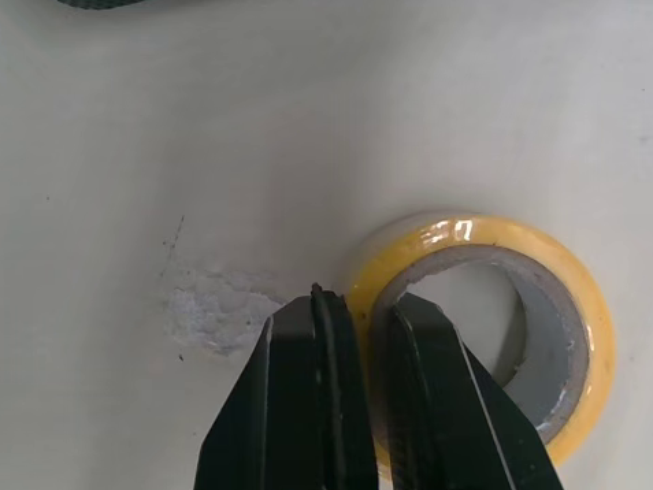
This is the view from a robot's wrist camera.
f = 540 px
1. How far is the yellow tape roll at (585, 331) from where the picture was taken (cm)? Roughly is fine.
10 cm.
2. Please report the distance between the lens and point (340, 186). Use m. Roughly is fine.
0.10 m.
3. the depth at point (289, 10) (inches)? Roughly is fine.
4 in.
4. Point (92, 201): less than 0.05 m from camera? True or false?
False.
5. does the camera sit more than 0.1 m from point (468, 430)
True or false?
False.
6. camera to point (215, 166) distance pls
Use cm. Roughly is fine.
10 cm.
